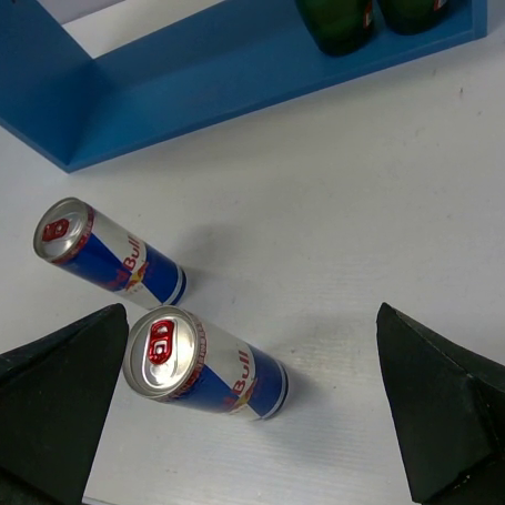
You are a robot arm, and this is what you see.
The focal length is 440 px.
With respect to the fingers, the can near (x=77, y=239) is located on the left.
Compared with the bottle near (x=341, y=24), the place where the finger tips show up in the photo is lower.
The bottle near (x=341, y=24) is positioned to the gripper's right.
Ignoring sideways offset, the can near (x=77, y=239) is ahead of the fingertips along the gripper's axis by 5 inches.
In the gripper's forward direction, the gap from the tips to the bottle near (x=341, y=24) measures 14 inches.
